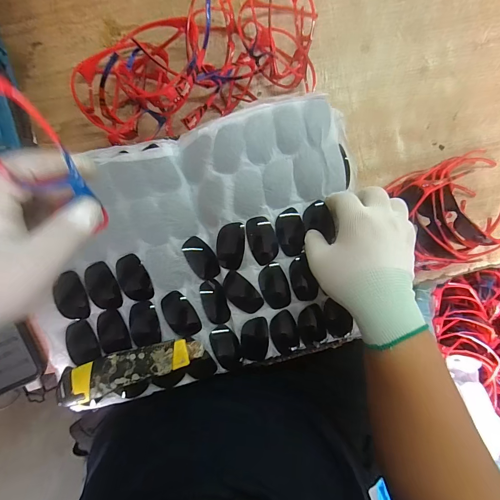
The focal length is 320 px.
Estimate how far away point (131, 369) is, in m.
0.340
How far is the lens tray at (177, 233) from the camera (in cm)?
37.3
